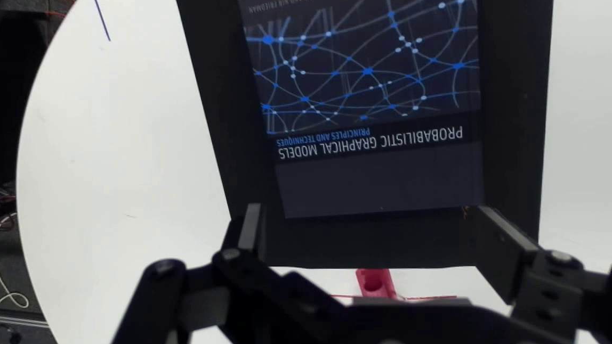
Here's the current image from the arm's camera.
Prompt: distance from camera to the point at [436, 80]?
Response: approx. 34.1 cm

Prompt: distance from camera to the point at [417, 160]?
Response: approx. 36.6 cm

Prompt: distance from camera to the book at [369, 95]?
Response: approx. 35.8 cm

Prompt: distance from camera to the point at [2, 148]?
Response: approx. 112.6 cm

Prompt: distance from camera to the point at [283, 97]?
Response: approx. 37.7 cm

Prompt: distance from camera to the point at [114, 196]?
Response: approx. 53.0 cm

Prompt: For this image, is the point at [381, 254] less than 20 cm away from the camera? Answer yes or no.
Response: no

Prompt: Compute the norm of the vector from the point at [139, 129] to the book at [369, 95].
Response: approx. 31.0 cm

